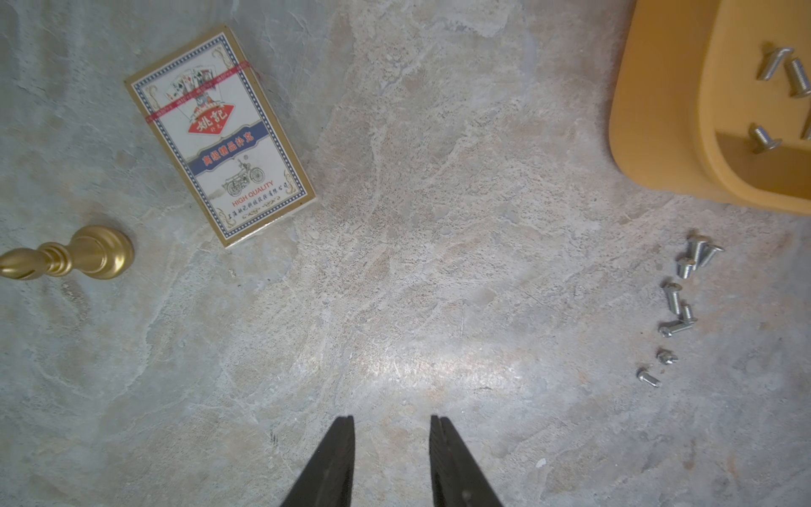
the storage box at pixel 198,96 sideways correction (millimetres) = 98 left
distance from camera to the storage box (millimetres) = 140
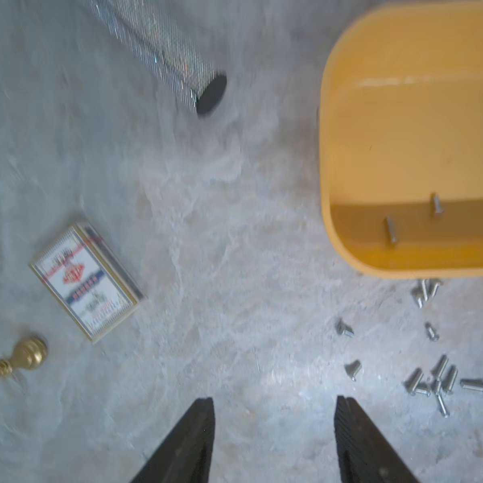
the glittery silver tube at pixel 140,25 sideways correction (millimetres) = 100 left
distance from camera to the glittery silver tube (millimetres) = 196
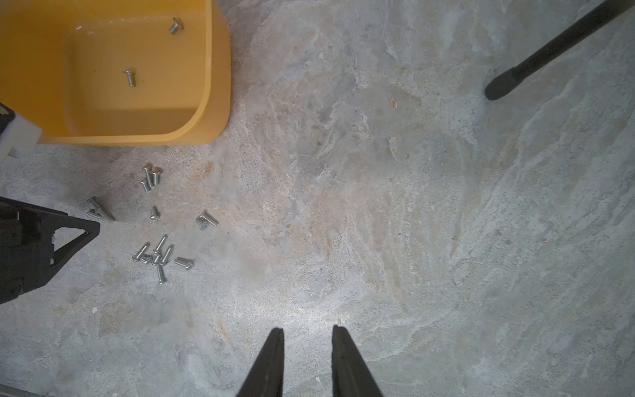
the screw at pixel 177,25 sideways correction (millimetres) = 153 left
distance from camera to the screw at pixel 177,25 (millimetres) = 257
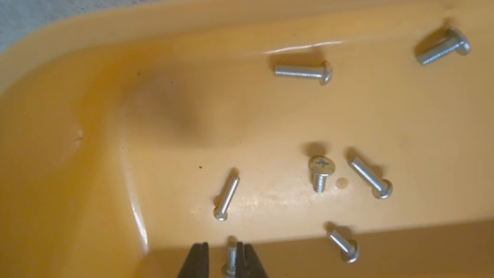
the screw at pixel 321,72 sideways correction (millimetres) = 39 right
distance from camera to the screw at pixel 321,72 (millimetres) = 103
